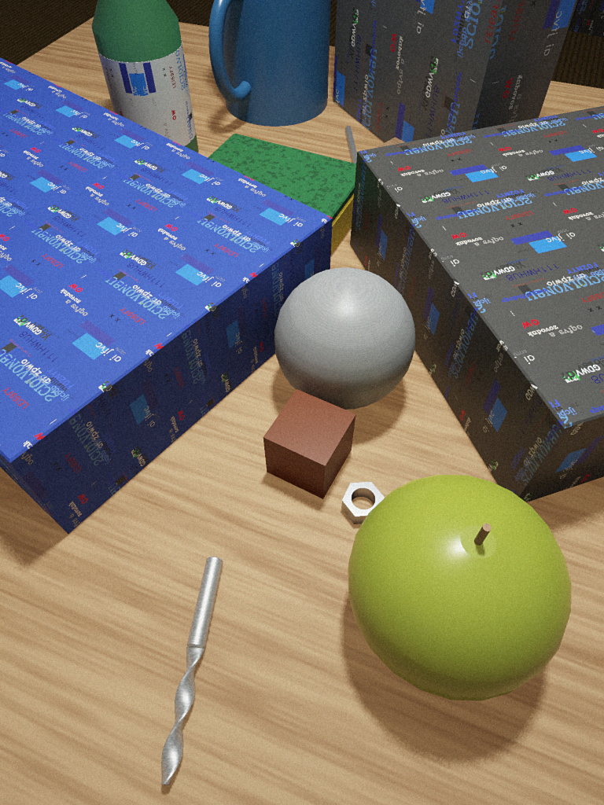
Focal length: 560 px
Checking: how far is the ball @ (345, 337) from the point at (562, 388)?
(A) 9cm
(B) 15cm
A
From the camera, how far is the mug @ (271, 58)?
(A) 24cm
(B) 41cm
B
Estimate how far from the lens the cube @ (309, 442) is.
(A) 24cm
(B) 12cm
(C) 6cm
A
If you measured from the camera, would the point at (215, 104) or the ball @ (345, 337) be closer?
(A) the point at (215, 104)
(B) the ball @ (345, 337)
B
depth check: the point at (458, 227) vs the point at (562, 388), which is farther
(A) the point at (562, 388)
(B) the point at (458, 227)
B
